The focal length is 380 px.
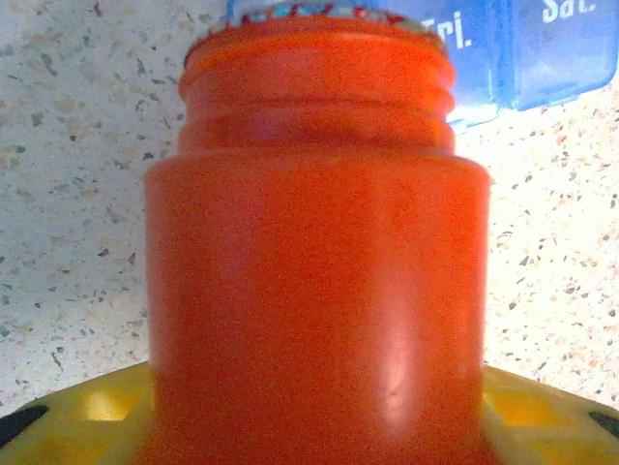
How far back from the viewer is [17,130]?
9.2 cm

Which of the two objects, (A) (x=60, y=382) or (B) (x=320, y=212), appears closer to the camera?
(B) (x=320, y=212)

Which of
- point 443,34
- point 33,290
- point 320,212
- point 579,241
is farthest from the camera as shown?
point 579,241

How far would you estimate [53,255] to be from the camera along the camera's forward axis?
4.11 inches

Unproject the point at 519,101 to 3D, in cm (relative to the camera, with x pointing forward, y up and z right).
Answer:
(8.7, 3.0, 4.9)

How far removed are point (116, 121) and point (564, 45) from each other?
0.108 m

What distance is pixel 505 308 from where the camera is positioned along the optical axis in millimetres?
135

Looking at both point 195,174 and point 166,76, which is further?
point 166,76

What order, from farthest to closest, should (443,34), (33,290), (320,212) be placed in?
(33,290)
(443,34)
(320,212)

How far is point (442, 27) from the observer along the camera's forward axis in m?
0.079

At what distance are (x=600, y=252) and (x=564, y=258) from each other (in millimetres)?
14

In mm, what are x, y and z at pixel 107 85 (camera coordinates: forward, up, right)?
(92, 36, -50)

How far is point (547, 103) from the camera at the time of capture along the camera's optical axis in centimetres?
8.9

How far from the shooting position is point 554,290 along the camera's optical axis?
0.448ft

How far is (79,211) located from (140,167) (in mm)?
21

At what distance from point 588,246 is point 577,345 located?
1.71 inches

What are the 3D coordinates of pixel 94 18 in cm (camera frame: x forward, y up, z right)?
(8.7, 5.0, -5.0)

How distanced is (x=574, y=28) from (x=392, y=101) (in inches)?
2.43

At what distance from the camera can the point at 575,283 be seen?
0.450 feet

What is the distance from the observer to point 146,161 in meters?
0.100

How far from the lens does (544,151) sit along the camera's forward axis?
0.116m

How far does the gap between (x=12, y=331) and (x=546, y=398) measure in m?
0.137

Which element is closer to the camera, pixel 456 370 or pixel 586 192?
pixel 456 370
